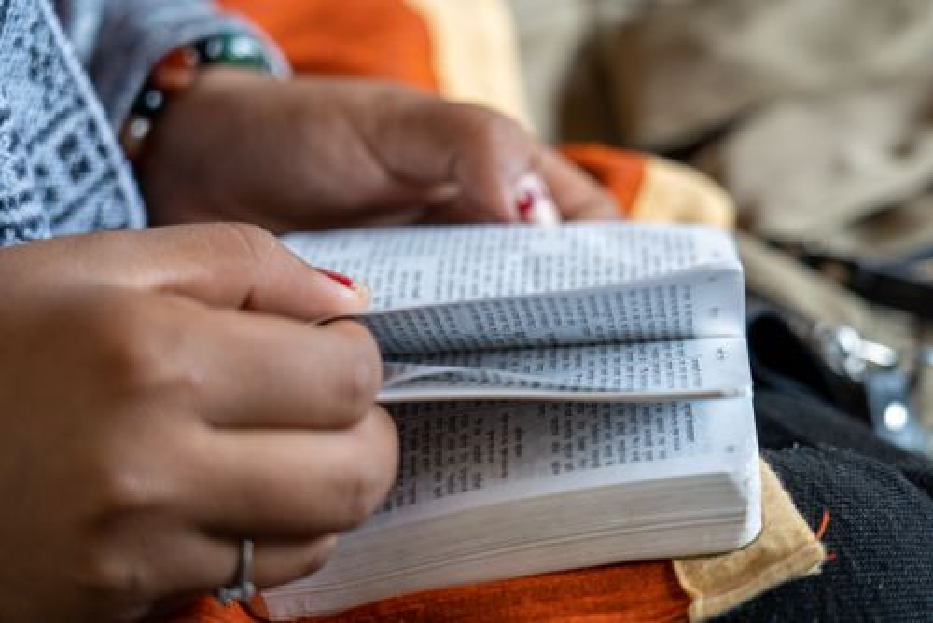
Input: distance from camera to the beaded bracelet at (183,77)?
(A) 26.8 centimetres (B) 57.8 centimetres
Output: (B)
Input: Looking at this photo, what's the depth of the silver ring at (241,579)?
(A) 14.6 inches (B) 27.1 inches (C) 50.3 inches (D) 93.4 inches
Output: (A)
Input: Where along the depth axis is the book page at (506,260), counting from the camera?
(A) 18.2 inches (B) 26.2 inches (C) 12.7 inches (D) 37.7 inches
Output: (A)
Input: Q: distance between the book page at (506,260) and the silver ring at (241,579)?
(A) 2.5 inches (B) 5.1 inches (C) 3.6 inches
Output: (B)
